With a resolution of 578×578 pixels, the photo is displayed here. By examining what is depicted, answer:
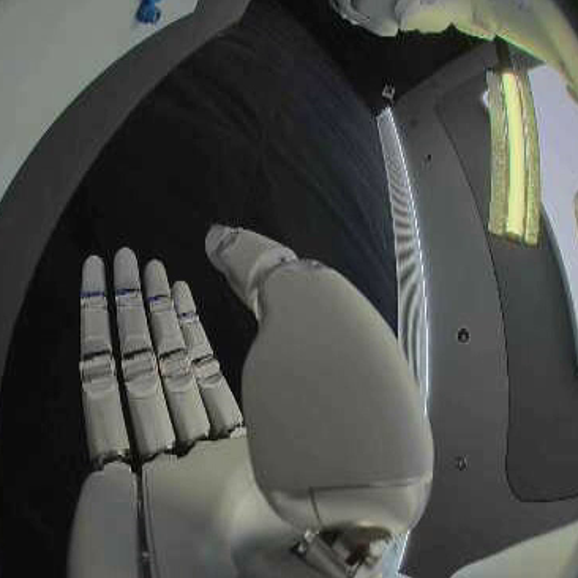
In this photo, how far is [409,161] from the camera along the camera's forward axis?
6.074ft

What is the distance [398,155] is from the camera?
196.2 cm

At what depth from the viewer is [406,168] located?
187.5 centimetres

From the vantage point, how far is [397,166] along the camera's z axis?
1958 millimetres
